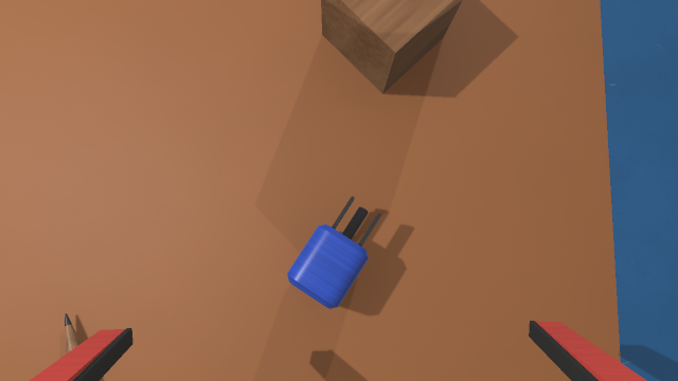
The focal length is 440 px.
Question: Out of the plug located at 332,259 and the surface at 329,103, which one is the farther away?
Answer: surface at 329,103

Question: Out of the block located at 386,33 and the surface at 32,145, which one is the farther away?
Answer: surface at 32,145

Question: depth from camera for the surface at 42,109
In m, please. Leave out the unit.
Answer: 0.202

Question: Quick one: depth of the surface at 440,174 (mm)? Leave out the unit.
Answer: 201

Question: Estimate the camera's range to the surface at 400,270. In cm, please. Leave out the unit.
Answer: 19.3

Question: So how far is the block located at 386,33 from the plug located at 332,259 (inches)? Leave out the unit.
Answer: 3.5

